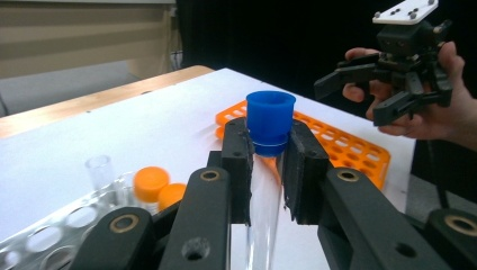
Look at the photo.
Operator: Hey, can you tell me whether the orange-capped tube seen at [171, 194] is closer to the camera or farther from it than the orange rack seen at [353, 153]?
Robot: closer
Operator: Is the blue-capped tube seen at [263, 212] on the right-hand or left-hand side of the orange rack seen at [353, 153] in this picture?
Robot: left
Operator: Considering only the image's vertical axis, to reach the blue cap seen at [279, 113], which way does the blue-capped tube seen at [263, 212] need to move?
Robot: up
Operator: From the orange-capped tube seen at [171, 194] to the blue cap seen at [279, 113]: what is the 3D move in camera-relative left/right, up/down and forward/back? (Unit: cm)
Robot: right 5.2; up 4.1; back 4.7
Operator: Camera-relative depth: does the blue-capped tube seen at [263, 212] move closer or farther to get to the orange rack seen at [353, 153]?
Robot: farther
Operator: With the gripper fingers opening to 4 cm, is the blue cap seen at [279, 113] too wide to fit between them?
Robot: no
